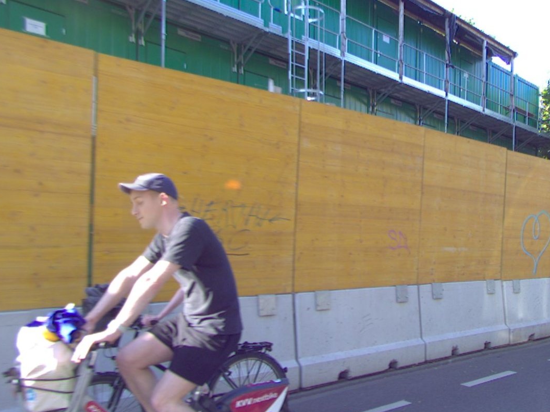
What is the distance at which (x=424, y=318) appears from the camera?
6.61m

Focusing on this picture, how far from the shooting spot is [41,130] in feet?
14.2

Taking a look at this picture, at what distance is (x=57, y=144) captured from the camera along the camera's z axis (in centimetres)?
439

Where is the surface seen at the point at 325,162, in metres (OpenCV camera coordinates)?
(0.57, -0.47, 5.77)

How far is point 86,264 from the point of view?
4.50m

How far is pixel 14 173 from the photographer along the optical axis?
422cm

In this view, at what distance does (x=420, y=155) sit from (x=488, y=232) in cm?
190

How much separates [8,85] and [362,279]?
3913 millimetres

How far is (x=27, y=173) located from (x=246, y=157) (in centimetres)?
190

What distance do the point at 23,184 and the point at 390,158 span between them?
3.92 m

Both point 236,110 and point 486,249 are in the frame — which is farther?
point 486,249

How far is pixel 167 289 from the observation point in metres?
2.53

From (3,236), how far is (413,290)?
15.0 feet

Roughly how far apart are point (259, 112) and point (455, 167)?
317cm

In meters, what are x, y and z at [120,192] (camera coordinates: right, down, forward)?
(-1.29, -0.10, 4.65)

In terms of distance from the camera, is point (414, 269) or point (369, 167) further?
point (414, 269)

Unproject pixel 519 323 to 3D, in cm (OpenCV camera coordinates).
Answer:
(390, 179, 772)

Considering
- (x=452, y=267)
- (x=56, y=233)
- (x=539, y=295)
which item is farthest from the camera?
(x=539, y=295)

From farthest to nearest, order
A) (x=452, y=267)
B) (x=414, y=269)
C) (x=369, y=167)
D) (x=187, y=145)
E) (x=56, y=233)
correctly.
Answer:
(x=452, y=267) > (x=414, y=269) > (x=369, y=167) > (x=187, y=145) > (x=56, y=233)

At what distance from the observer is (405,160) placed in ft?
21.2

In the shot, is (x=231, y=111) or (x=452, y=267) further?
(x=452, y=267)

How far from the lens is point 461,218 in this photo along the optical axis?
7.13 meters

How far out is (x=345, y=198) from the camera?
5.94 m
